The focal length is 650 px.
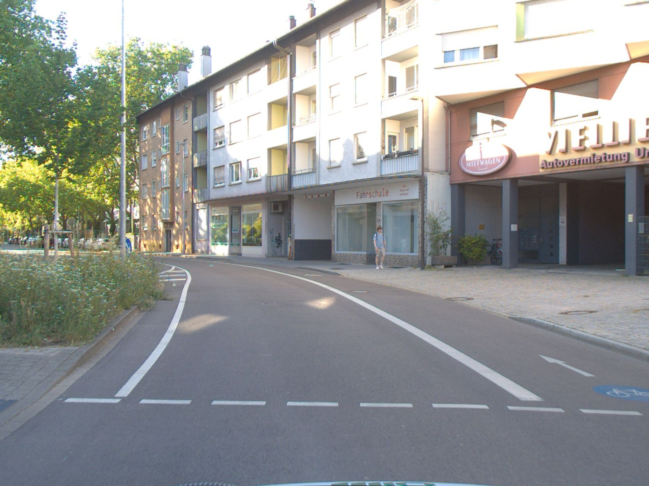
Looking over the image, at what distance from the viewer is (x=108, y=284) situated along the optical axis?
492 inches

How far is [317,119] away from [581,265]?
55.1 feet

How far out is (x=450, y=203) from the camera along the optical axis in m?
29.3

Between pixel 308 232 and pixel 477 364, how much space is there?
1213 inches

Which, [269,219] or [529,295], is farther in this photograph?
[269,219]

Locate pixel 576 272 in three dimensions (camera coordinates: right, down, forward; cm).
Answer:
(904, 101, 2323)

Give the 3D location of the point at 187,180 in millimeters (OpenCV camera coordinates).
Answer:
(-11616, -5060, 55952)

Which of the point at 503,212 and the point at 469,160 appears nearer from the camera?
the point at 469,160

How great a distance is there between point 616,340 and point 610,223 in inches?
777

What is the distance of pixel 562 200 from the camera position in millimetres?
28416

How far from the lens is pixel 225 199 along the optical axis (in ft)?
158

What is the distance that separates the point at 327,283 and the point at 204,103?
35.6 metres

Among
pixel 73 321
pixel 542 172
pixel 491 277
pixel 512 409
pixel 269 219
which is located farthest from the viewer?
pixel 269 219

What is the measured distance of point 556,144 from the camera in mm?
24323

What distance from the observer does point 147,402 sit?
6884 millimetres

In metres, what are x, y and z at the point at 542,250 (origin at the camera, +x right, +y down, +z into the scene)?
(10.03, 0.35, 29.82)

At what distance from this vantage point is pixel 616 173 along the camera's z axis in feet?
83.0

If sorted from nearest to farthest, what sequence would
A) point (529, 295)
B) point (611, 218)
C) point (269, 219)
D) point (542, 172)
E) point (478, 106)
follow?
point (529, 295) → point (542, 172) → point (478, 106) → point (611, 218) → point (269, 219)

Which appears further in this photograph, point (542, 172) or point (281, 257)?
point (281, 257)

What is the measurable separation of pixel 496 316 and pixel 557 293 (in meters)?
4.12

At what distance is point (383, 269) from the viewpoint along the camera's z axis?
28.0 metres

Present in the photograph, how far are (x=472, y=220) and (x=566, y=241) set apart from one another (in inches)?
167

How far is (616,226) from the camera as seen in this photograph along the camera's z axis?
98.2ft
